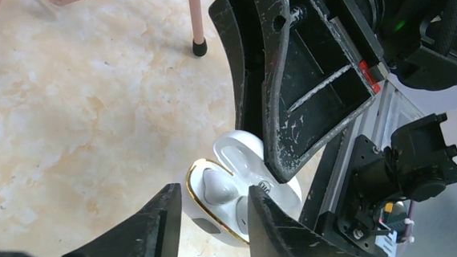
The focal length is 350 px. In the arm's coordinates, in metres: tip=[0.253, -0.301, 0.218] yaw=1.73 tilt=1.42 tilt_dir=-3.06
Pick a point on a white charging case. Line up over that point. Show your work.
White charging case: pixel (216, 183)
Spot straight below the gripper: (203, 200)
Gap right in the image: about 0.004 m
Gap up in the image: about 0.007 m
Image right, in the arm's axes = (cos(yaw), sin(yaw)) = (cos(1.73), sin(1.73)) = (-0.159, 0.987)
Image up, in the arm's axes = (-sin(yaw), cos(yaw)) = (-0.987, -0.159)
Move = gap right * image right + gap up * image up = 0.004 * (-0.159, 0.987) + 0.007 * (-0.987, -0.159) = (-0.008, 0.003) m
New position = tip + move = (0.253, -0.301) + (-0.008, 0.003) = (0.245, -0.298) m
Distance to move = sqrt((-0.008)^2 + 0.003^2) = 0.009 m
Already lined up (within 0.02 m)? 0.009 < 0.02, so yes
